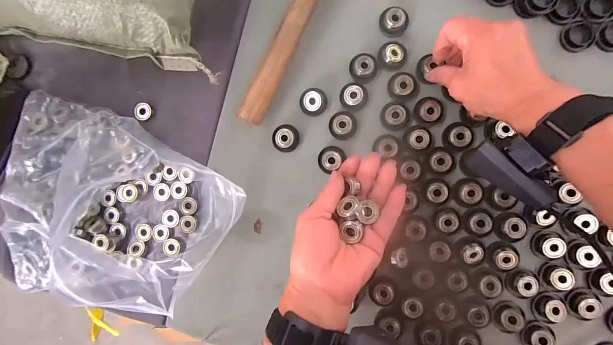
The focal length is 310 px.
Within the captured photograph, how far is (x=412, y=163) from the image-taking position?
1.101 ft

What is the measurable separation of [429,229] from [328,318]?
16.7 cm

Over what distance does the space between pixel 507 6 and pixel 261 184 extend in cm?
34.2

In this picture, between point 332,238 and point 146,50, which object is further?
point 146,50

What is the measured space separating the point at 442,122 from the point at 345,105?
0.359 ft

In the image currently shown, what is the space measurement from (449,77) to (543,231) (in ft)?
0.628

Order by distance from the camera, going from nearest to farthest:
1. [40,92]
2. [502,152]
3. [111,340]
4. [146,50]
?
[502,152] < [146,50] < [40,92] < [111,340]

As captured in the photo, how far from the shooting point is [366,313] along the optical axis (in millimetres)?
347

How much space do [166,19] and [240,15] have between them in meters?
0.100

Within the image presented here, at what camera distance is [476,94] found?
0.270 metres

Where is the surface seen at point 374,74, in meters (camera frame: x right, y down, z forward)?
(0.078, -0.113, 0.353)

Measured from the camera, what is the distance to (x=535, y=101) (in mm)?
250

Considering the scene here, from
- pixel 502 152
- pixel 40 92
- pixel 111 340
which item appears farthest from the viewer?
pixel 111 340

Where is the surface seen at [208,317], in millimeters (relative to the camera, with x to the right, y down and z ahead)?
(-121, 178, 376)

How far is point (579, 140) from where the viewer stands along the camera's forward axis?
0.725 ft

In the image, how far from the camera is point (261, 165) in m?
0.370

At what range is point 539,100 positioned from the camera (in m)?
0.250

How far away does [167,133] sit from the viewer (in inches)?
15.16

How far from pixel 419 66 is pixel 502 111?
0.115 metres

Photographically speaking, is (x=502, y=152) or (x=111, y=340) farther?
(x=111, y=340)

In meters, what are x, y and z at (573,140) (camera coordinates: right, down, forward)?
(0.194, -0.023, 0.223)

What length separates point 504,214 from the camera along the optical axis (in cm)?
33.4

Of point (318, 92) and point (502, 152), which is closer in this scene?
point (502, 152)
